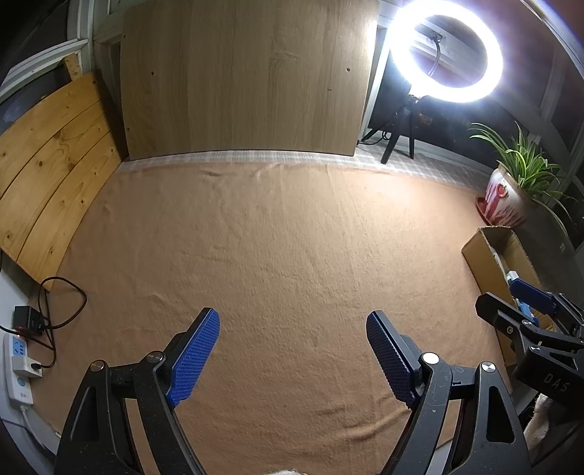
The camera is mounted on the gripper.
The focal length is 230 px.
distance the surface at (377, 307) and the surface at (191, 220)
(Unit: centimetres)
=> 29.7 centimetres.
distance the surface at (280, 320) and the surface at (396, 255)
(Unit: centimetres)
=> 20.4 centimetres.
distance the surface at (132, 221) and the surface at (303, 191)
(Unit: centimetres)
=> 30.4 centimetres.
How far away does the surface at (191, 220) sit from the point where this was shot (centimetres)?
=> 32.1 centimetres.
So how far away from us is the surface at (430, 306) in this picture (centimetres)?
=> 27.4 centimetres.
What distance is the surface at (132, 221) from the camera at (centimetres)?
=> 30.7 centimetres.
